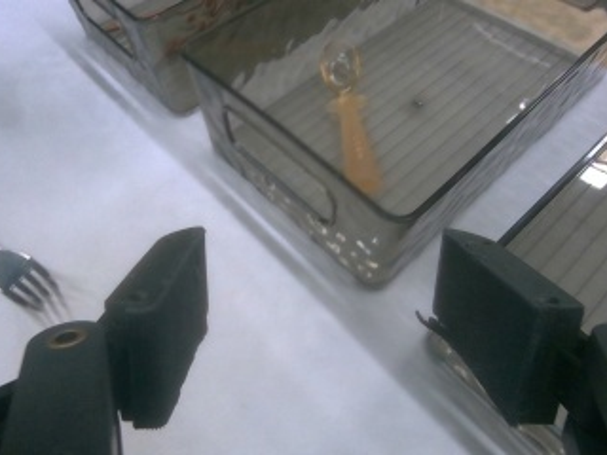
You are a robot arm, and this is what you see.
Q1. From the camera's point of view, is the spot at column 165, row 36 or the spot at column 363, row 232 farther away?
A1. spot at column 165, row 36

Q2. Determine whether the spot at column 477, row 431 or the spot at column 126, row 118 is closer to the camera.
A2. spot at column 477, row 431

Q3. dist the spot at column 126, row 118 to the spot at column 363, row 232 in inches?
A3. 8.3

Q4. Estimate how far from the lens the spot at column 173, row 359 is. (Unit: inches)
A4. 2.9

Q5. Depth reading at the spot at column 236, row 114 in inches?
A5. 8.3

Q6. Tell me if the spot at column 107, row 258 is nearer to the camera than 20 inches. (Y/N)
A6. Y

